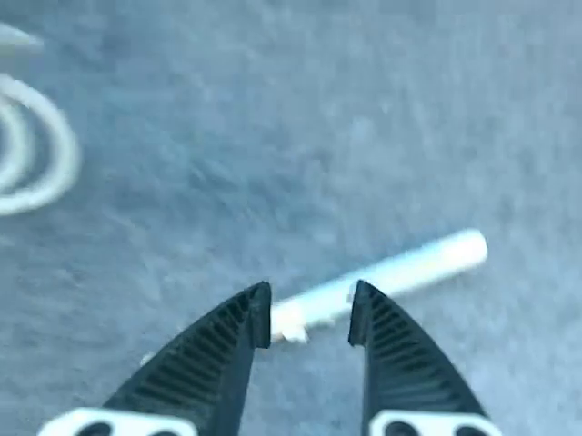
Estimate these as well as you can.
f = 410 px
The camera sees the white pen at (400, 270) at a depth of 151 millimetres.
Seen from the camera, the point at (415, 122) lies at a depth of 145 millimetres.
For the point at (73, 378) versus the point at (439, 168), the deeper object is the point at (73, 378).
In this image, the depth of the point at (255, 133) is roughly 151 millimetres.
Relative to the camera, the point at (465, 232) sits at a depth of 151 millimetres.
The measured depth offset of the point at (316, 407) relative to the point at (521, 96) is 33 millimetres.
